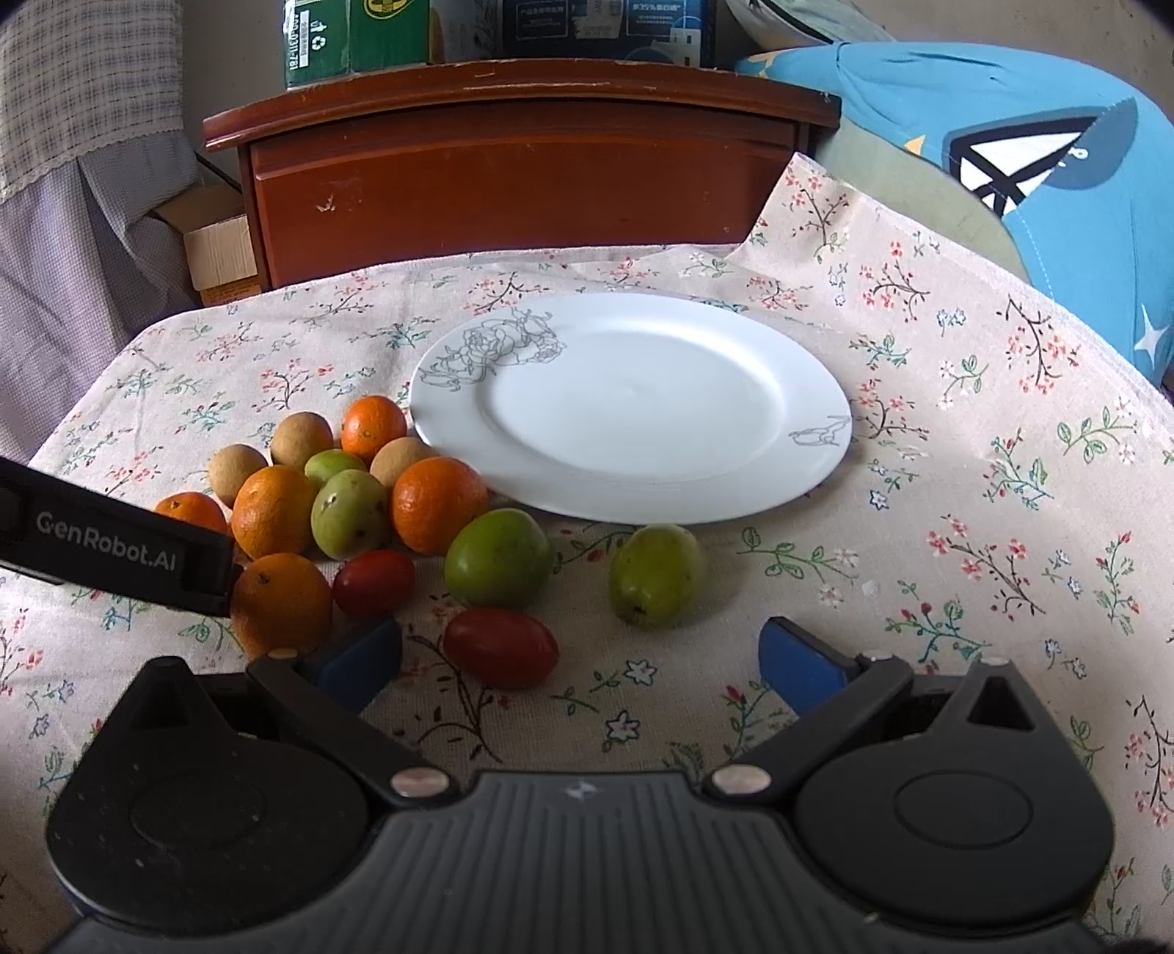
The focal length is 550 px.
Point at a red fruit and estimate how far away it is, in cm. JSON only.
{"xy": [501, 648], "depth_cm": 13.6}
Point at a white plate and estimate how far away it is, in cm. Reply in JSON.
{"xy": [734, 485], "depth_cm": 19.4}
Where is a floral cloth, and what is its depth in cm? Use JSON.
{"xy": [954, 412], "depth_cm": 25.3}
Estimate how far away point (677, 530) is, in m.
0.161
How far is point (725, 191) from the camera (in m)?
0.382
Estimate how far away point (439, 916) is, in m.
0.036
